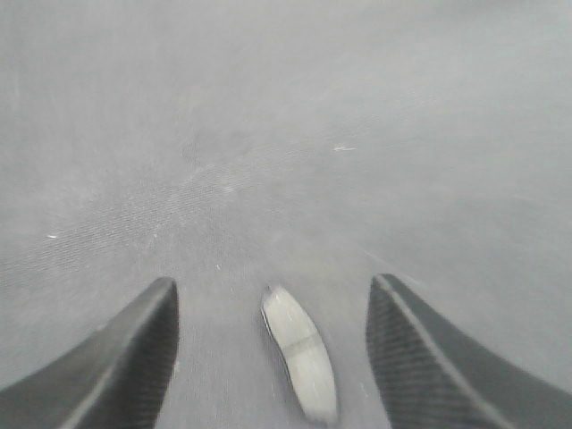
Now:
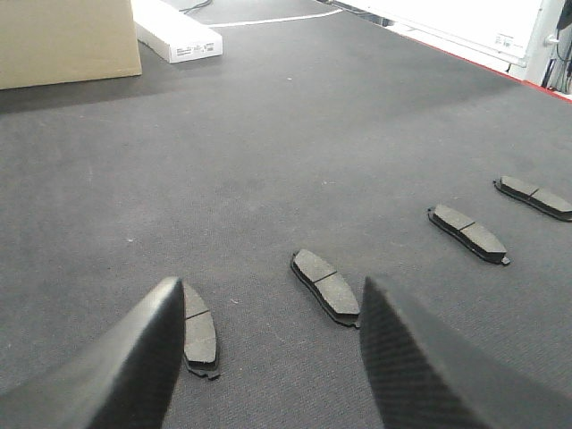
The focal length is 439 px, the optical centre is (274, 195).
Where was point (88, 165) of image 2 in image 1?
[13, 80]
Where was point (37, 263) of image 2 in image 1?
out of view
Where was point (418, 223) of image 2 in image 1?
[454, 244]
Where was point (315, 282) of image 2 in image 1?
[286, 351]
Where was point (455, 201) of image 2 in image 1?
[517, 204]
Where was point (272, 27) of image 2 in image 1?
out of view
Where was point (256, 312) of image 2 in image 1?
[201, 388]
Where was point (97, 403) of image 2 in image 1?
on the gripper
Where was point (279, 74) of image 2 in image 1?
out of view
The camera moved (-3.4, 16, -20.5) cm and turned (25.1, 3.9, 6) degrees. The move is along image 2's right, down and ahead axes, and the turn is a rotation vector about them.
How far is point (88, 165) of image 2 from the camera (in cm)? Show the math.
In image 1: (13, 80)
Lens distortion: small
Corrected for the turn = (13, 80) rotated by (-25.1, -3.9, -6) degrees = (-29, 306)
Shift in y = 306 - 165 = 141 px
Pixels from centre = 306 - 195 = 111 px
Depth = (focal length * move down - pixels from centre * move ahead) / shift = (439 * 16 - 111 * (-20.5)) / 141 = (7024 - (-2275.5)) / 141 = 9299.5 / 141 = 66.0 cm
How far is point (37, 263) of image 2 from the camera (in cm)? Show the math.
In image 1: out of view, so can't triangulate
Depth ~ 49.0 cm
